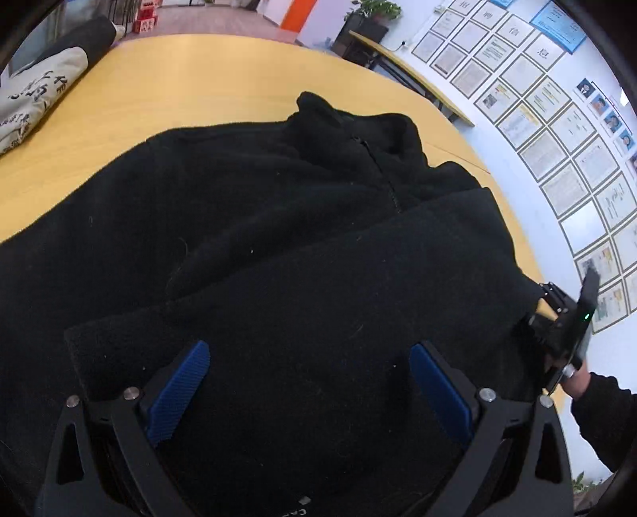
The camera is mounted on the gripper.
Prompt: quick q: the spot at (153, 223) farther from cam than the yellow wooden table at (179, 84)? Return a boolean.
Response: False

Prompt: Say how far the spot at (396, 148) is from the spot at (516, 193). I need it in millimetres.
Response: 1629

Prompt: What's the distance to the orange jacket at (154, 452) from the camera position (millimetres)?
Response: No orange jacket visible

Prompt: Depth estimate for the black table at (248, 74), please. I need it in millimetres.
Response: Not found

